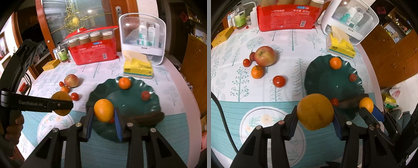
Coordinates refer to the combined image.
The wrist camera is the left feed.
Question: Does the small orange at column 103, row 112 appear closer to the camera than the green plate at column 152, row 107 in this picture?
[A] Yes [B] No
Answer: A

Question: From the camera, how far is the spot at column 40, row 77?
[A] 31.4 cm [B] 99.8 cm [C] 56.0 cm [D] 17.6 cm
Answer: C

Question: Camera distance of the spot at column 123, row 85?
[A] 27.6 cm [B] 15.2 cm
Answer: A

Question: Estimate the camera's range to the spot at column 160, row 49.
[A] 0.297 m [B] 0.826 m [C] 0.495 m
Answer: A

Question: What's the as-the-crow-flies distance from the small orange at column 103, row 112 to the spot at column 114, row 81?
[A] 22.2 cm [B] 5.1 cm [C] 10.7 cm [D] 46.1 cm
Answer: A

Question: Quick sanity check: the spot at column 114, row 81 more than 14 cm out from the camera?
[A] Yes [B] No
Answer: A

